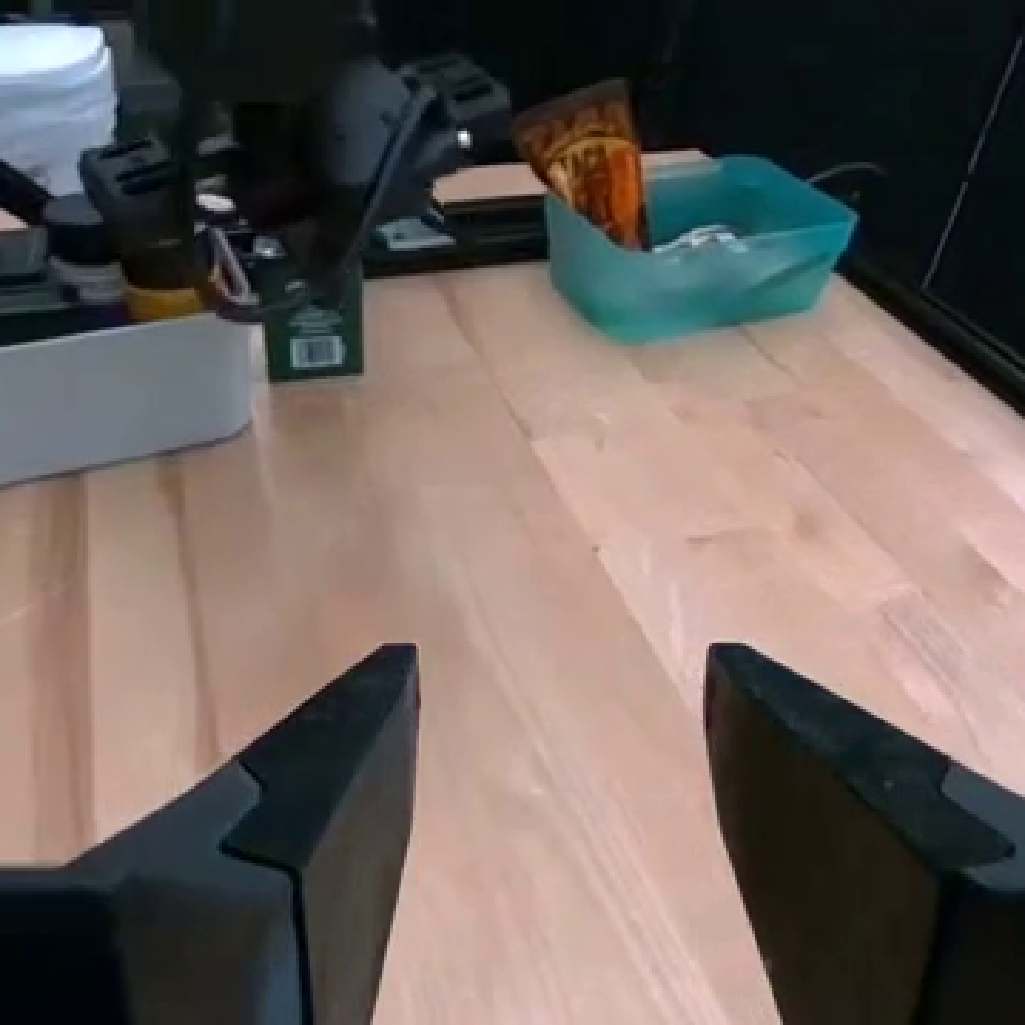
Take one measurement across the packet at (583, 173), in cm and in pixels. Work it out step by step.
True size ≈ 6.3 cm
Opposite edges: (547, 182), (641, 161)
Apparent size = √((641 - 547)² + (182 - 161)²) = 96 px
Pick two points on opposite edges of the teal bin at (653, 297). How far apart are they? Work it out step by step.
True size ≈ 20.6 cm
Opposite edges: (550, 274), (855, 215)
Apparent size = √((855 - 550)² + (274 - 215)²) = 311 px
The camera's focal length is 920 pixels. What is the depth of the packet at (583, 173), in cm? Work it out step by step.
Distance from the camera = focal length × true size / apparent size = 920 × 6.3 / 96 = 60.4 cm
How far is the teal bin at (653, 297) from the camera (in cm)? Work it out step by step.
Distance from the camera = focal length × true size / apparent size = 920 × 20.6 / 311 = 60.9 cm
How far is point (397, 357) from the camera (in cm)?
57.8
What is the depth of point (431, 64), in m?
0.411
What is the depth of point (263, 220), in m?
0.378
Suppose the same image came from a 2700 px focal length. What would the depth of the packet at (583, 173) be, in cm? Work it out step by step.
Distance from the camera = focal length × true size / apparent size = 2700 × 6.3 / 96 = 177.2 cm
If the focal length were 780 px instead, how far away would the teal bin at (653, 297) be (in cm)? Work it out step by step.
Distance from the camera = focal length × true size / apparent size = 780 × 20.6 / 311 = 51.7 cm
